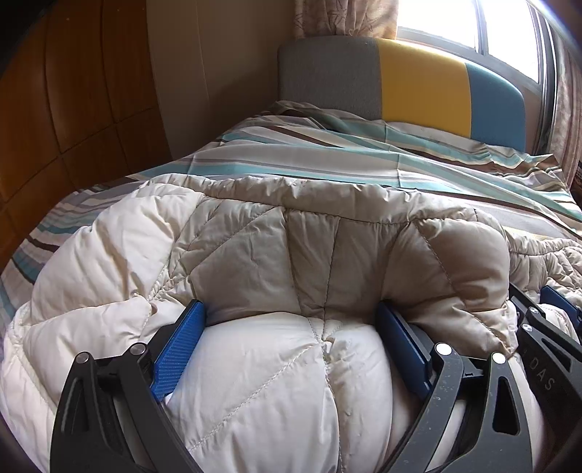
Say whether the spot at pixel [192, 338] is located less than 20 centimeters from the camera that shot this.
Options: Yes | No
Yes
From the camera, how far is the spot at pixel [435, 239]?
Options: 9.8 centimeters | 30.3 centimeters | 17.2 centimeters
9.8 centimeters
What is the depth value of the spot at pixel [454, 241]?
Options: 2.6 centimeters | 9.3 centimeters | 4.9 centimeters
9.3 centimeters
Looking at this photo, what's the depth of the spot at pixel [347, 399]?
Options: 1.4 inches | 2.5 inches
2.5 inches
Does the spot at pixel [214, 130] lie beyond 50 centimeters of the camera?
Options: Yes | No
Yes
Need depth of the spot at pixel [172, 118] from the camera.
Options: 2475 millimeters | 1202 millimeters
1202 millimeters
